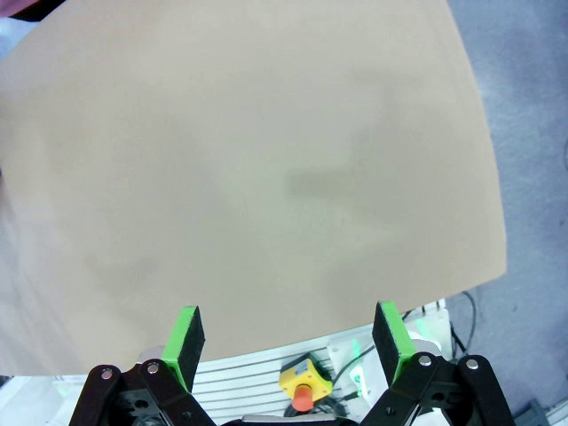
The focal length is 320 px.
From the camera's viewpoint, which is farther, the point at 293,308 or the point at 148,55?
the point at 293,308

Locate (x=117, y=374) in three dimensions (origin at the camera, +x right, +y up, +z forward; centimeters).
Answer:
(-5.0, -4.6, 8.0)

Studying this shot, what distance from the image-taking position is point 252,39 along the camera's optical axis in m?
0.33

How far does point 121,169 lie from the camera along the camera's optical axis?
383mm

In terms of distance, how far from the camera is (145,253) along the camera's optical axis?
1.350 ft

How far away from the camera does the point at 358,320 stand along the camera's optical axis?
1.369ft

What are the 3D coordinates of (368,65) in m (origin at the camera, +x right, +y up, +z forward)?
(0.097, 0.176, 0.331)

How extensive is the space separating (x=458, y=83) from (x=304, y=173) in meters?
0.22

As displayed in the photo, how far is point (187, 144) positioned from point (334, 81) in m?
0.19

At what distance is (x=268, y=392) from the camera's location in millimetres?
634

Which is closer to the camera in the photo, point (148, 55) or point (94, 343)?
point (148, 55)

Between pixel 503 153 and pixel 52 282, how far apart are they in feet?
5.29

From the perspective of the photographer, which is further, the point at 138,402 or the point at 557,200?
the point at 557,200

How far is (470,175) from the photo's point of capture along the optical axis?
13.98 inches

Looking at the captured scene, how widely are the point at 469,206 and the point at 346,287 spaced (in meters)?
0.19

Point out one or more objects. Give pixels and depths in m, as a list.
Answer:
- red button (303, 402): 0.510 m

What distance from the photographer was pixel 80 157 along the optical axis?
0.38m

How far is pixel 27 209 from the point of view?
0.41 metres
